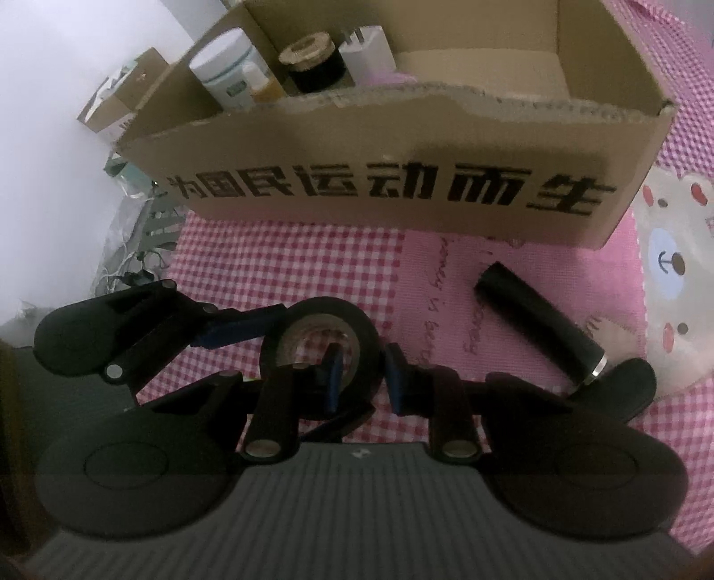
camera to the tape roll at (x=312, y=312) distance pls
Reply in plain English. Roughly 16.2 centimeters from the viewpoint.
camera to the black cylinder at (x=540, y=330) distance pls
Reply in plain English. Roughly 14.6 centimeters from the viewpoint.
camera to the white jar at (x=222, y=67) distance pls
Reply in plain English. Roughly 20.3 centimeters from the viewpoint.
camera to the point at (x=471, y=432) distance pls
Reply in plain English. Roughly 6.2 centimeters from the viewpoint.
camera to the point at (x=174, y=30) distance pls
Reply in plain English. Roughly 91.1 centimeters from the viewpoint.
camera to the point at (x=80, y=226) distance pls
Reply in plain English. Roughly 118.4 centimeters from the viewpoint.
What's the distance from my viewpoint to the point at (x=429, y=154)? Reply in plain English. The depth is 13.0 centimeters.
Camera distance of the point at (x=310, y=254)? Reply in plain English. Around 22.5 centimeters.
